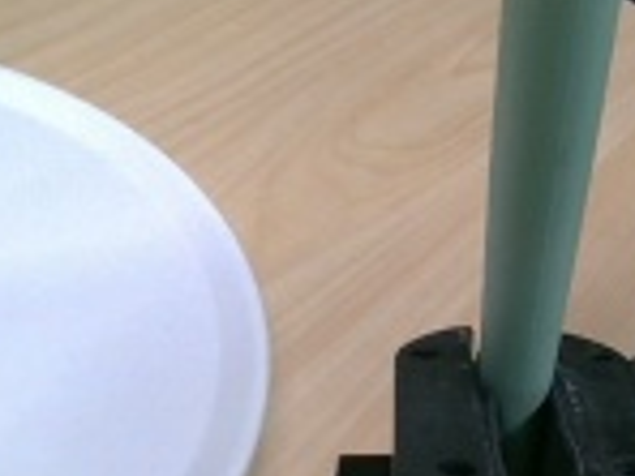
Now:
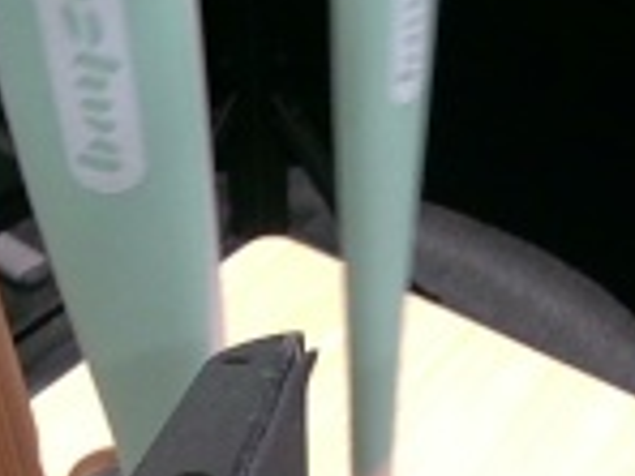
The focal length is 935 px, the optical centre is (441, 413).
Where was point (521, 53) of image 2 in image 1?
out of view
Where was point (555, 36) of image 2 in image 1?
out of view
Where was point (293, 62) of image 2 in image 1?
out of view
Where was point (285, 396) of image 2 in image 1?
on the gripper
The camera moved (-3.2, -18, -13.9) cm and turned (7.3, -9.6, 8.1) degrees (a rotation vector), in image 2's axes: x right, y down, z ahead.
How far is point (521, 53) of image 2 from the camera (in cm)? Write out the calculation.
Same point in image 1: out of view, so can't triangulate
Depth ≈ 123.0 cm
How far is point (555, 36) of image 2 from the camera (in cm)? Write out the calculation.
Same point in image 1: out of view, so can't triangulate
Depth ≈ 118.9 cm
